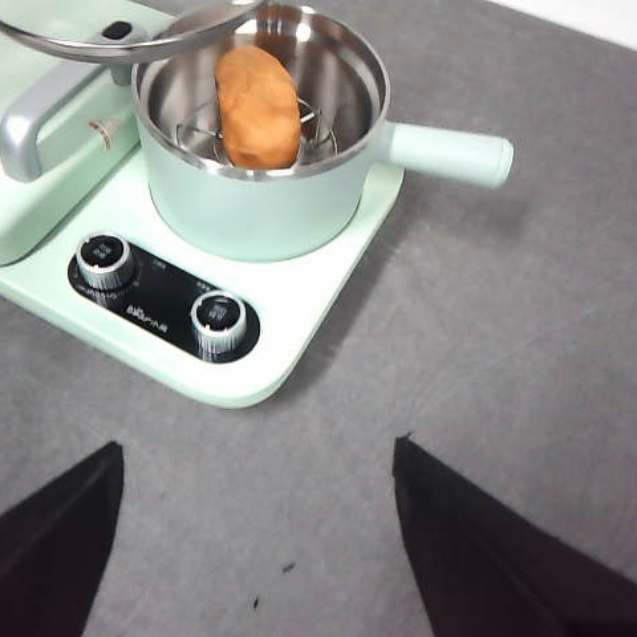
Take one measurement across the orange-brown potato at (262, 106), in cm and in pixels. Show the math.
Actual size ≈ 4.7 cm
Opposite edges: (219, 110), (297, 103)
Size in the image = √((297 − 219)² + (110 − 103)²) = 78 px
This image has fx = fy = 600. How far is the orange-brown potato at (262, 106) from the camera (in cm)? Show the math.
Depth = focal length × actual size / size in the image = 600 × 4.7 / 78 = 36.2 cm
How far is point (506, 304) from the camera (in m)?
0.456
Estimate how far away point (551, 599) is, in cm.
6.9
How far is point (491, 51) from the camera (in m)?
0.611
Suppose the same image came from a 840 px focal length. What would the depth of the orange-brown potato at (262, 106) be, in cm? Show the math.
Depth = focal length × actual size / size in the image = 840 × 4.7 / 78 = 50.6 cm
